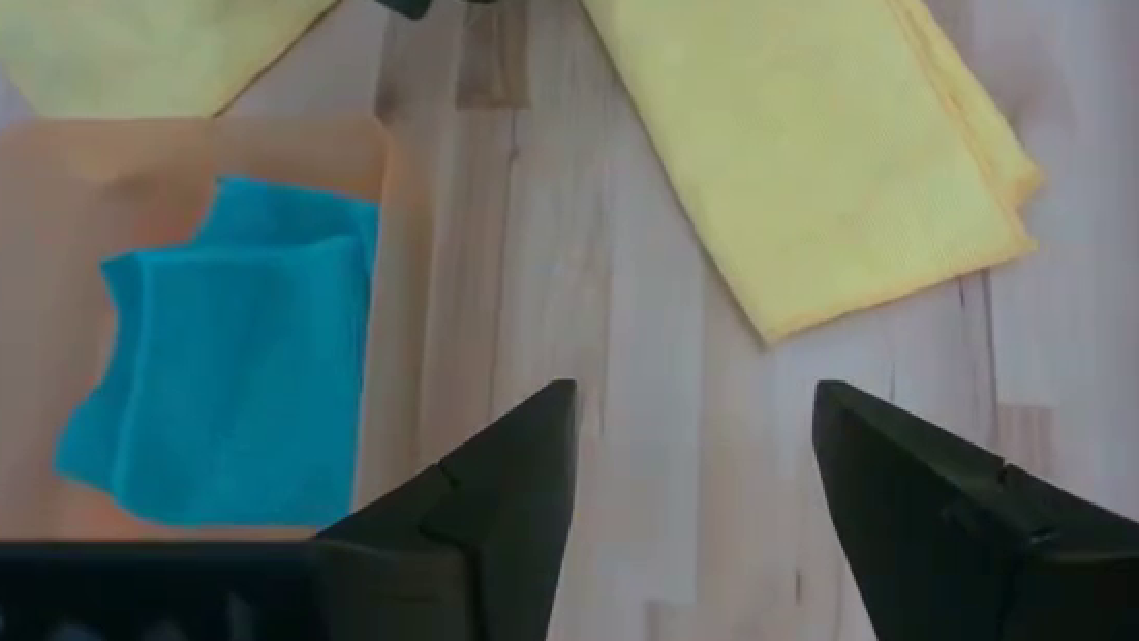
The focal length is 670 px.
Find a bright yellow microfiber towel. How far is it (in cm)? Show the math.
Pixel: (852, 172)
Endpoints: (658, 148), (929, 15)
Span in the image = sqrt((929 - 658)^2 + (148 - 15)^2) = 302 px
Actual span ≈ 15.2 cm
Depth = focal length * actual span / span in the image = 670 * 15.2 / 302 = 33.7 cm
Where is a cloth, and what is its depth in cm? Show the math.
Pixel: (213, 426)
Endpoints: (199, 525), (231, 181)
Span in the image = sqrt((231 - 199)^2 + (525 - 181)^2) = 345 px
Actual span ≈ 16.0 cm
Depth = focal length * actual span / span in the image = 670 * 16.0 / 345 = 31.1 cm
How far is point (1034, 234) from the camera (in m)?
0.31
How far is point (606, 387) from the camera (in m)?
0.31
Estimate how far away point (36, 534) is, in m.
0.32
